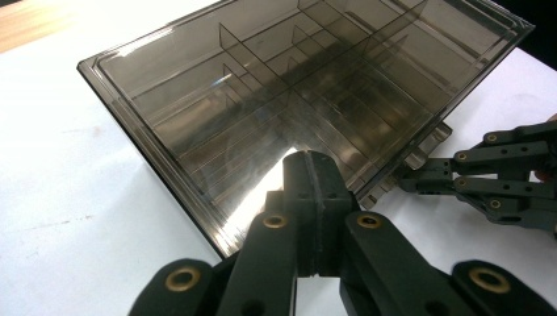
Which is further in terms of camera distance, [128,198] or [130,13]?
[130,13]

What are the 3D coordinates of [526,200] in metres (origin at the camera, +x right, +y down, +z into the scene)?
(0.145, 0.025, 0.165)

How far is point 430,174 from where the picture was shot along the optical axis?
20.4cm

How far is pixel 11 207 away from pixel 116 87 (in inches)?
5.73

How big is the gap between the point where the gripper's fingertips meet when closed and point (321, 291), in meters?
0.12

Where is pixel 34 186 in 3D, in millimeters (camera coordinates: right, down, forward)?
(-176, 20, 204)

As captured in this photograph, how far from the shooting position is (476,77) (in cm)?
15.6

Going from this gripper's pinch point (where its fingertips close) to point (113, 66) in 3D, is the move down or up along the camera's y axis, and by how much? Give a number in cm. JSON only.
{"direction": "up", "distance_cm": 5.2}

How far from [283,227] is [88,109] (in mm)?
238

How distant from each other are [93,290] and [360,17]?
27.0 cm

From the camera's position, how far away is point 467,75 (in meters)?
0.16

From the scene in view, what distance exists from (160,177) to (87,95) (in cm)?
18.6

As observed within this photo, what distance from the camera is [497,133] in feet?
0.64

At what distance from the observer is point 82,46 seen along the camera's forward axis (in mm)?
266

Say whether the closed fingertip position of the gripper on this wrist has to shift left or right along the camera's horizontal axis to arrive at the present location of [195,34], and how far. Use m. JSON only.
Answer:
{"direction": "left", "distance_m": 0.058}

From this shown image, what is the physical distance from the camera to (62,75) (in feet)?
0.82

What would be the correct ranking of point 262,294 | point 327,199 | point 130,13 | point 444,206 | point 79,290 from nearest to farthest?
1. point 262,294
2. point 327,199
3. point 79,290
4. point 444,206
5. point 130,13

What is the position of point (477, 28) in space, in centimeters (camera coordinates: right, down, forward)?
(13.9, -9.1, 19.7)

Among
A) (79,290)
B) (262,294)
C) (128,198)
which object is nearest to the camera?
(262,294)

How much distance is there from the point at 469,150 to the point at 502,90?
6.34 inches

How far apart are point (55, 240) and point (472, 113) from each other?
1.211 feet

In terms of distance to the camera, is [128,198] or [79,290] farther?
[128,198]

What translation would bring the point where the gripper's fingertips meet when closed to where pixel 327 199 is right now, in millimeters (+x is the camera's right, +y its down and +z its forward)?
(4, 4, -36)

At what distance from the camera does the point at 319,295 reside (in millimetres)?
193

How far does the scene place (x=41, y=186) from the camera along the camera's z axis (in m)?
0.20

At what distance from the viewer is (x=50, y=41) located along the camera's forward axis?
264 mm

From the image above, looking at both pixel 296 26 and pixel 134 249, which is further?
pixel 296 26
